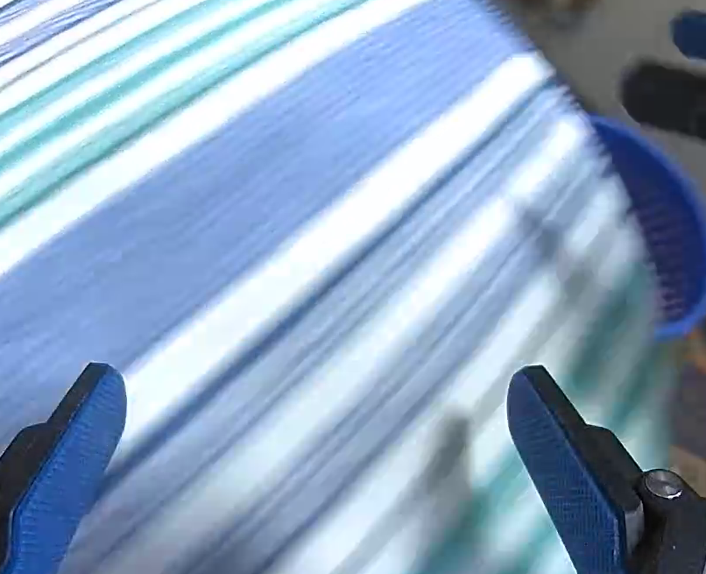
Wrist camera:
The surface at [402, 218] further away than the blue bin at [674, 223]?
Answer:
No.
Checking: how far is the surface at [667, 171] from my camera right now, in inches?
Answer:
19.7 inches.
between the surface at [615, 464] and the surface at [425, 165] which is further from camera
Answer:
The surface at [425, 165].
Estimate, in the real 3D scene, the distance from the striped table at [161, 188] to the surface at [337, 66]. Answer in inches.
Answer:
3.3 inches.
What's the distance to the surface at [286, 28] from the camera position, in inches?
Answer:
7.7 inches.
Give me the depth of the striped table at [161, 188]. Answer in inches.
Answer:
6.0 inches.
